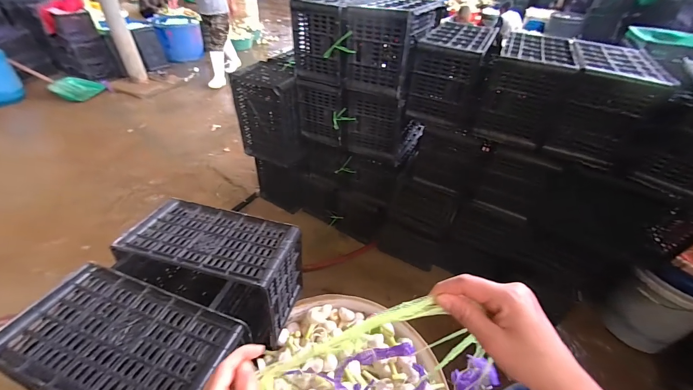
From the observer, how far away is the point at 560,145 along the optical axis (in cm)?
102.3

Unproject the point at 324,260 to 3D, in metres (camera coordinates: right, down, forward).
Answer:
(-0.135, 0.401, 1.824)

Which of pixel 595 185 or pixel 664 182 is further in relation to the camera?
pixel 595 185

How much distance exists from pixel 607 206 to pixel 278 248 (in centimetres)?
112.7

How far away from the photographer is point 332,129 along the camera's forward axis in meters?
1.418

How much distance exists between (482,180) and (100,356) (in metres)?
1.265

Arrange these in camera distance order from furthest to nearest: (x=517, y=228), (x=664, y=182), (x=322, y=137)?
(x=322, y=137), (x=517, y=228), (x=664, y=182)

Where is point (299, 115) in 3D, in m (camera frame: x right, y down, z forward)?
(-0.224, -0.376, 1.412)

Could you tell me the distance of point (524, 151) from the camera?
1.073 m

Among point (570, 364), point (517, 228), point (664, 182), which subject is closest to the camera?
point (570, 364)

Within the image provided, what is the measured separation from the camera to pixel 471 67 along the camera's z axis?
1.018 metres

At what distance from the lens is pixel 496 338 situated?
24.3cm

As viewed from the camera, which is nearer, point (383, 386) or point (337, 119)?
point (383, 386)

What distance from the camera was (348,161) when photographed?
147.1cm

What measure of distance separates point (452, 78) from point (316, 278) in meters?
1.331

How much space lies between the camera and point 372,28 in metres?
1.044

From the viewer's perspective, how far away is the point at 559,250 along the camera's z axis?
1175mm

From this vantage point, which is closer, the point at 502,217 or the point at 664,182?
the point at 664,182

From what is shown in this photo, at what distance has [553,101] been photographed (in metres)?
0.995

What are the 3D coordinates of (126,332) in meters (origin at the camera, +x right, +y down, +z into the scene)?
(-0.444, 0.278, 0.602)

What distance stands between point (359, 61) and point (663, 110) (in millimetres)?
938

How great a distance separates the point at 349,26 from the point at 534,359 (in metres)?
1.120

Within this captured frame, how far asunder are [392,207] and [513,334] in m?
1.297
